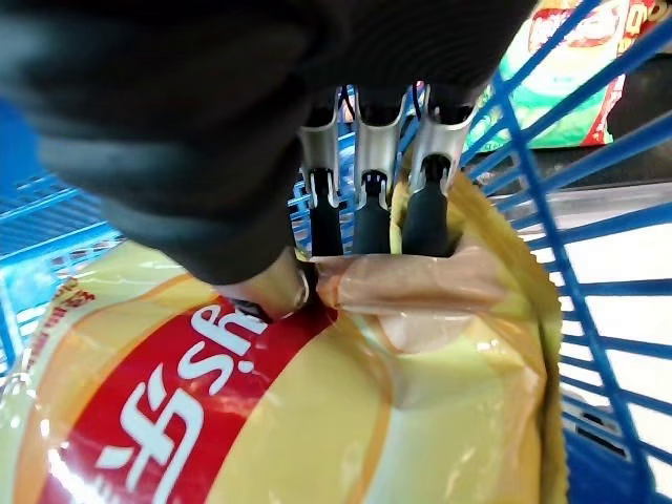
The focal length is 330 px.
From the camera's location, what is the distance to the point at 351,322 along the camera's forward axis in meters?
0.09

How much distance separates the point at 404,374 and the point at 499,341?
26 mm

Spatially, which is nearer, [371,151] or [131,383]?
[131,383]

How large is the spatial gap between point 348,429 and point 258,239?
4.3cm

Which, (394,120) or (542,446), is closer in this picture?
(542,446)

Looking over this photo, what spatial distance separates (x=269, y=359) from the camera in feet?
0.27

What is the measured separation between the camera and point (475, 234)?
11.2cm

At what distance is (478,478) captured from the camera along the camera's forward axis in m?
0.07

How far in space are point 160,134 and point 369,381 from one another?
0.205 feet

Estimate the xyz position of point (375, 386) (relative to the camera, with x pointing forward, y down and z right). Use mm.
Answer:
(75, 27, 12)

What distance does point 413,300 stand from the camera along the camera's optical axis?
0.300 feet

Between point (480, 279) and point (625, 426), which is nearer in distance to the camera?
point (480, 279)

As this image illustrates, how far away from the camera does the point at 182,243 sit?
6.0 cm

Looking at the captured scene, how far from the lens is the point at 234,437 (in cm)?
7.1

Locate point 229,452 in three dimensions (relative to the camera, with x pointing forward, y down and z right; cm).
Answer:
(7.0, 3.8, -1.9)

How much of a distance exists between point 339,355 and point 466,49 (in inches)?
2.70

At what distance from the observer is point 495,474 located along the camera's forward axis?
67 mm
